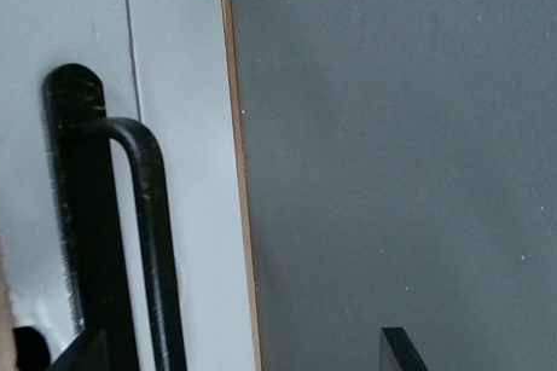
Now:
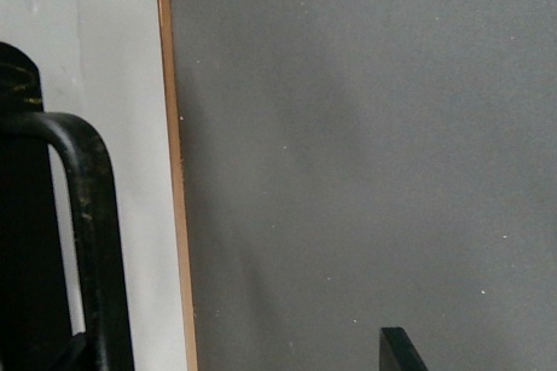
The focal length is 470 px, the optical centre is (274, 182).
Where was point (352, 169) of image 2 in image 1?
[402, 154]
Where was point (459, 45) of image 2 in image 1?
[499, 41]
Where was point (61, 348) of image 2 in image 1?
moved
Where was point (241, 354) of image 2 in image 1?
[299, 323]
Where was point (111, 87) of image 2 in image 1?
[193, 85]
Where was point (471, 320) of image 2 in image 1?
[511, 284]
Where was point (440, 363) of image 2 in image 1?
[483, 323]
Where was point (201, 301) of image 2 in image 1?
[261, 277]
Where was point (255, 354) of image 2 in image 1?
[312, 323]
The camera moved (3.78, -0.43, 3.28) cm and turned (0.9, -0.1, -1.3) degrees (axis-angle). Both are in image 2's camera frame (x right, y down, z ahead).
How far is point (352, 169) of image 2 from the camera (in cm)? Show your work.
Match in image 1: (402, 154)
Lens distortion: small
With the camera's turn undone = (402, 154) rotated by (-0.9, 0.1, 1.3) degrees = (403, 164)
Shift in x = 403 - 352 = 51 px
Pixels from centre = 403 - 274 = 129 px
Depth = (focal length * move right - pixels from centre * move ahead) / shift = (470 * 3.78 - 129 * 3.28) / 51 = (1776.6 - 423.12) / 51 = 1353.48 / 51 = 26.5 cm
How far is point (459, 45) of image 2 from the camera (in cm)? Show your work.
Match in image 1: (499, 41)
Lens distortion: small
With the camera's turn undone = (499, 41) rotated by (-0.9, 0.1, 1.3) degrees = (502, 54)
Shift in x = 502 - 459 = 43 px
Pixels from centre = 502 - 274 = 228 px
Depth = (focal length * move right - pixels from centre * move ahead) / shift = (470 * 3.78 - 228 * 3.28) / 43 = (1776.6 - 747.84) / 43 = 1028.76 / 43 = 23.9 cm
